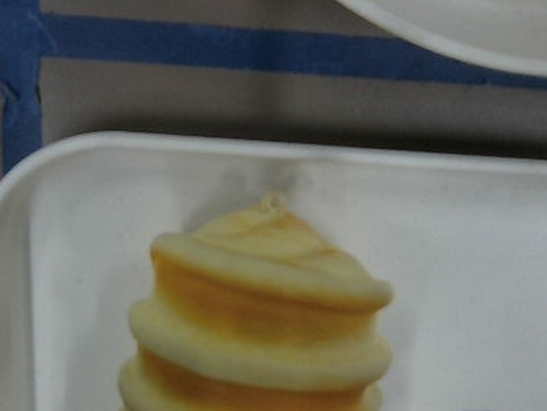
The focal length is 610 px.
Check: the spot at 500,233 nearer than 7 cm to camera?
No.
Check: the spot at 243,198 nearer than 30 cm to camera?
Yes.
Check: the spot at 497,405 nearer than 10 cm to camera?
No.
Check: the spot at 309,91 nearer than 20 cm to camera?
Yes.
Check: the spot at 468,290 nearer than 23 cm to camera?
Yes.
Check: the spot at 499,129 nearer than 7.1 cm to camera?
No.
